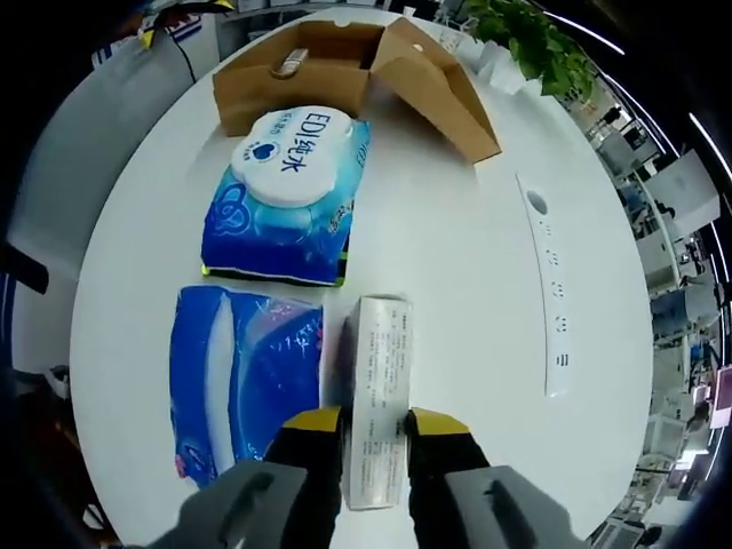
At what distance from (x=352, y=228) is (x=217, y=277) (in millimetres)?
119

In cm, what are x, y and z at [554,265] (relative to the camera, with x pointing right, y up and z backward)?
(22.6, 3.8, -24.5)

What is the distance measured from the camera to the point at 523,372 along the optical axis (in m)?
0.199

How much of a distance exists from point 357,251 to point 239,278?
3.78 inches

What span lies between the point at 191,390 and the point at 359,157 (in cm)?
19.3

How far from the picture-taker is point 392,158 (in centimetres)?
22.6

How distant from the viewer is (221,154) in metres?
0.188

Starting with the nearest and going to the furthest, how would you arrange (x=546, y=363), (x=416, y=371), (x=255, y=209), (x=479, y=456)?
(x=479, y=456) < (x=255, y=209) < (x=416, y=371) < (x=546, y=363)

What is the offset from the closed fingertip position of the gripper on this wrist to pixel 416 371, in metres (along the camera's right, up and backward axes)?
(0.020, -0.003, -0.051)

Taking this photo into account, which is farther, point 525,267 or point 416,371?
point 525,267

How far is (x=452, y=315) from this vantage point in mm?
196

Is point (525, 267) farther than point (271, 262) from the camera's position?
Yes

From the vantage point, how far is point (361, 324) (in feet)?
0.373

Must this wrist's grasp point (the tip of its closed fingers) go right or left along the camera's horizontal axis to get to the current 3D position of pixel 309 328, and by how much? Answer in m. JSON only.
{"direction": "left", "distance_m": 0.047}

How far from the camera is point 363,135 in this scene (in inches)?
6.64

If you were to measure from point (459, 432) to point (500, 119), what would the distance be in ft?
1.636

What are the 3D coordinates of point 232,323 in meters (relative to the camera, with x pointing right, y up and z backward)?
(-0.073, -0.014, -0.107)

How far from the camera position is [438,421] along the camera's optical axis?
9.2cm

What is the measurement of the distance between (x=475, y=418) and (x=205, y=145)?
40.1cm

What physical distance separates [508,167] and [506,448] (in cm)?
35.4

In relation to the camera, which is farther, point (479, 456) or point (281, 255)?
point (281, 255)

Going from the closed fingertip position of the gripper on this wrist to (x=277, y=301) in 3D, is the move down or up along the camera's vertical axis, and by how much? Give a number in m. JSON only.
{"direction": "up", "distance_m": 0.052}

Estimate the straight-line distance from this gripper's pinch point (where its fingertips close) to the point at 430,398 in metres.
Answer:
0.063

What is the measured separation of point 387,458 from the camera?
0.314ft

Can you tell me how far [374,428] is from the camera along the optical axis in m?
0.100

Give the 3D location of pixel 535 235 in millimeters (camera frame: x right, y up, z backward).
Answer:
(201, 77, -249)

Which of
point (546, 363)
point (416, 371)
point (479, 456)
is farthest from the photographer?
point (546, 363)
